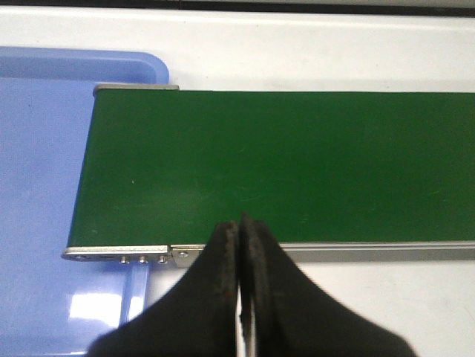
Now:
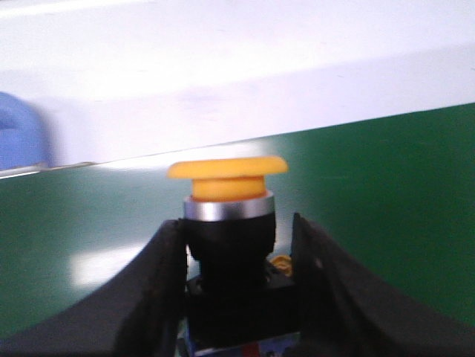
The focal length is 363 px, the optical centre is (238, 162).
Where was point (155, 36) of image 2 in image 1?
[252, 44]
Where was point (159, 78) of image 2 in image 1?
[252, 69]
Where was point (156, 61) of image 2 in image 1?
[251, 59]
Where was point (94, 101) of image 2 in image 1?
[204, 77]
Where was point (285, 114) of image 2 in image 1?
hidden
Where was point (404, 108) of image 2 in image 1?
hidden
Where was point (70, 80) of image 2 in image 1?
[189, 62]
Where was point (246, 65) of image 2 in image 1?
[316, 70]
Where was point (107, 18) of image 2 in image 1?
[220, 29]
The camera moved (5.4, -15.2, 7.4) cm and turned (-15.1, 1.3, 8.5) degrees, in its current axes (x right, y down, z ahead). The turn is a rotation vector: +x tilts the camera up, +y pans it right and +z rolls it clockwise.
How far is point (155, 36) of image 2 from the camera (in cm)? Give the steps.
Match in image 1: (252, 44)
Lens distortion: small
Without the rotation = (252, 44) rotated by (15.1, -1.3, -8.5) degrees = (217, -75)
Shift in y = -75 - 36 = -111 px
Pixels from centre = -75 - 162 = -237 px
Depth = (focal length * move down - pixels from centre * move ahead) / shift = (363 * (-15.2) - (-237) * 7.4) / (-111) = (-5517.6 - (-1753.8)) / (-111) = -3763.8 / (-111) = 33.9 cm
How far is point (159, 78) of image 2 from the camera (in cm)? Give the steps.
Match in image 1: (252, 69)
Lens distortion: small
Without the rotation = (252, 69) rotated by (15.1, -1.3, -8.5) degrees = (222, -43)
Shift in y = -43 - 78 = -121 px
Pixels from centre = -43 - 162 = -205 px
Depth = (focal length * move down - pixels from centre * move ahead) / shift = (363 * (-15.2) - (-205) * 7.4) / (-121) = (-5517.6 - (-1517)) / (-121) = -4000.6 / (-121) = 33.1 cm
